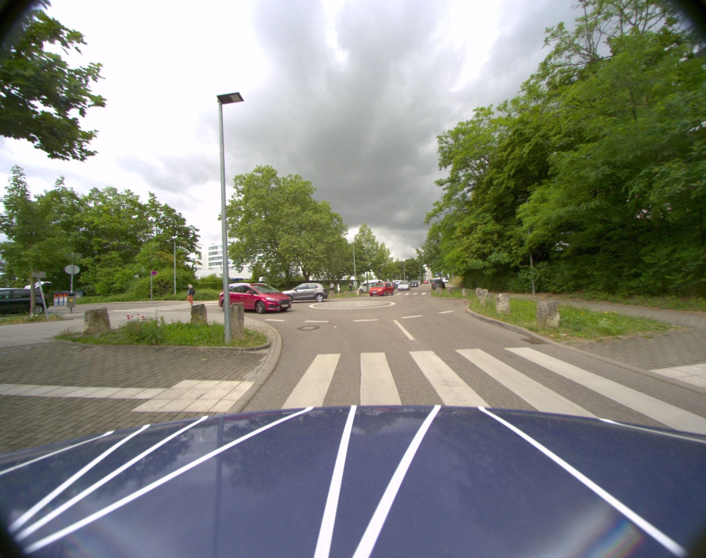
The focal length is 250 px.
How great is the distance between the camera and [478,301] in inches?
479

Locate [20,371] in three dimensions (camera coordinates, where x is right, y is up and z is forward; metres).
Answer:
(-5.92, -1.58, 4.40)

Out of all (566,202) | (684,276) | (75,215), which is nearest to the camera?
(684,276)

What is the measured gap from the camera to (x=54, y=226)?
12174 mm

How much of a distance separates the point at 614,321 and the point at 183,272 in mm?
33101

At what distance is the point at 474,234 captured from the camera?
722 inches

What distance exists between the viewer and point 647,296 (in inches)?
359

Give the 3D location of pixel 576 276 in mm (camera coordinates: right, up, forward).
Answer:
(11095, 258, 12408)

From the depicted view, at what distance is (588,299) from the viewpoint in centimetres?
1051

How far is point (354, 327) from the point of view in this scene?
8748 millimetres

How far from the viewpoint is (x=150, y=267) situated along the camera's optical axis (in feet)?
95.9

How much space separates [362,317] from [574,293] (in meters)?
10.3

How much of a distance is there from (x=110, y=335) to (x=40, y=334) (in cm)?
318

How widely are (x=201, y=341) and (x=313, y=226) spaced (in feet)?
91.1

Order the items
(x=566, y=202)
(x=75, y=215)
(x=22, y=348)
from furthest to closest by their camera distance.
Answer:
(x=75, y=215)
(x=566, y=202)
(x=22, y=348)

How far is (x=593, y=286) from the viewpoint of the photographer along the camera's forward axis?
11.1 meters

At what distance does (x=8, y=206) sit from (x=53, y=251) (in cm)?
217

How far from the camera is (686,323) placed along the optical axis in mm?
5898

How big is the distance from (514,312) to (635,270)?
6945mm

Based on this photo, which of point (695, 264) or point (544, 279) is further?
point (544, 279)

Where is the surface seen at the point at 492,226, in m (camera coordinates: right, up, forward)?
(9.71, 3.88, 17.45)

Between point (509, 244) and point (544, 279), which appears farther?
point (509, 244)

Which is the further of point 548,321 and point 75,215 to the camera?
point 75,215
